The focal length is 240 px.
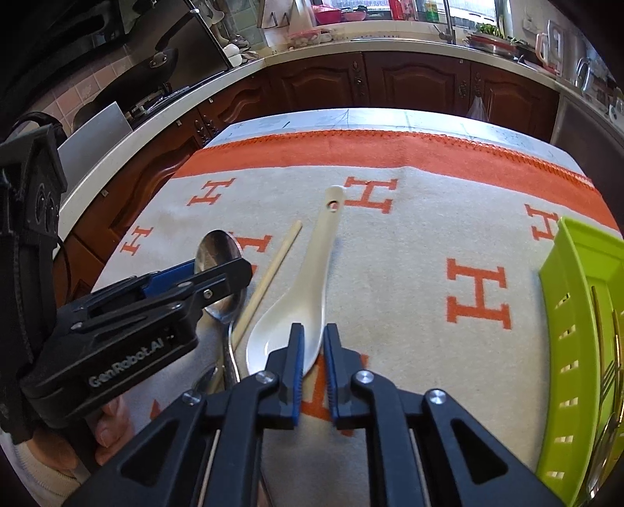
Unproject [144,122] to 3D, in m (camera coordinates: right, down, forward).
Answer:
(-0.377, -0.328, 0.358)

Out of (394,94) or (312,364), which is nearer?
(312,364)

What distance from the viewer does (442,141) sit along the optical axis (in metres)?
0.22

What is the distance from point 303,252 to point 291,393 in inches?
4.18

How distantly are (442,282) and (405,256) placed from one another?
1.17 inches

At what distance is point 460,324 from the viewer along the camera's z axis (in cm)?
11.5

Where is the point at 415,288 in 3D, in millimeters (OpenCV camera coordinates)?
(61, 12, 133)

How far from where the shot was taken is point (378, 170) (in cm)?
20.3

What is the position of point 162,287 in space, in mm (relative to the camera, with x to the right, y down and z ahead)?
(-100, 12, 136)

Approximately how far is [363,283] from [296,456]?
0.353 ft

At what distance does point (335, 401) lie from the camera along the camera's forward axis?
7.1 centimetres

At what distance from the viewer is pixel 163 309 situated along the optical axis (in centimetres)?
8.3

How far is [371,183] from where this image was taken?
0.20 meters

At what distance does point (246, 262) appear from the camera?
14.2 cm

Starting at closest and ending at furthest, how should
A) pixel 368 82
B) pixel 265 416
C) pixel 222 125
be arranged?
1. pixel 265 416
2. pixel 222 125
3. pixel 368 82

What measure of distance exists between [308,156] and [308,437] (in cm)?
25.2

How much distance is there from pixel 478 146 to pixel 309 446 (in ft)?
1.07

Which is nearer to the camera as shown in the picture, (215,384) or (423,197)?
(215,384)

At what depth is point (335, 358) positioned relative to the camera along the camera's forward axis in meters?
0.09

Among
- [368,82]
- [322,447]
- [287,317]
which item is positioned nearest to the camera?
[322,447]

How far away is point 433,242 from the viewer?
0.15 m

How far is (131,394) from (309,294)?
164 mm

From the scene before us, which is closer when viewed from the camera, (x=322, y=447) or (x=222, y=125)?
(x=322, y=447)
